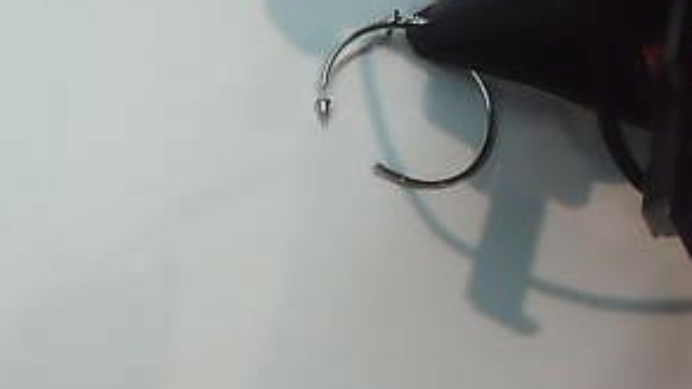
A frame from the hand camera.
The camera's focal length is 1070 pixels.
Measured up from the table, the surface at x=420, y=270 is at 0.0 cm.
